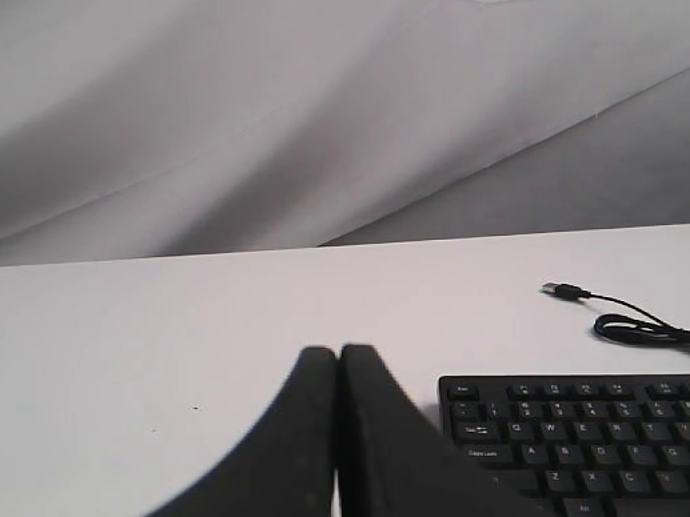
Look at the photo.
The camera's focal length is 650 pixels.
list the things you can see keyboard, usb cable, white table, grey fabric, gripper jaws
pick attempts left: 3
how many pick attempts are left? there are 3 pick attempts left.
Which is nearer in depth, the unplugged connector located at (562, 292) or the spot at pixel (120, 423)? spot at pixel (120, 423)
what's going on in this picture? a black keyboard and its coiled usb cable sit on a white table in front of a grey fabric backdrop, with the dark gripper jaws at the bottom of the view.
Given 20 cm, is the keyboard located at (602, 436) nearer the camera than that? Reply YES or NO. NO
